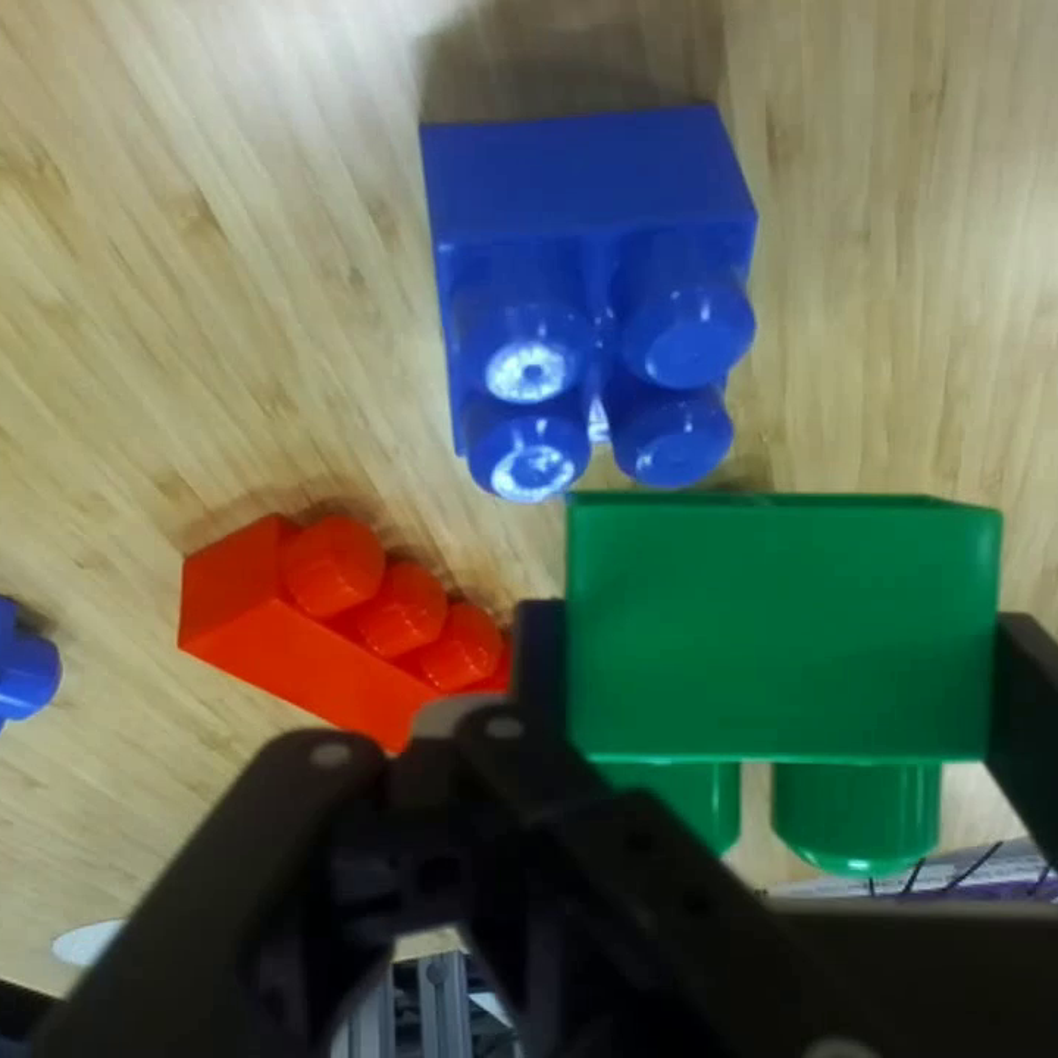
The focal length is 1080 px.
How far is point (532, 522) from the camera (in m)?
0.342
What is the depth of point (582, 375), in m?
0.211
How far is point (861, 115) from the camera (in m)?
0.236
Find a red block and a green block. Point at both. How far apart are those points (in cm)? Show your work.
Red block: pixel (331, 626), depth ≈ 32.1 cm
Green block: pixel (782, 614), depth ≈ 14.8 cm
Offset across the image ≈ 10.4 cm
Depth offset = 32.1 - 14.8 = 17.3 cm
Distance = √(offset across the image² + depth offset²) = √(10.4² + 17.3²) = 20.2 cm
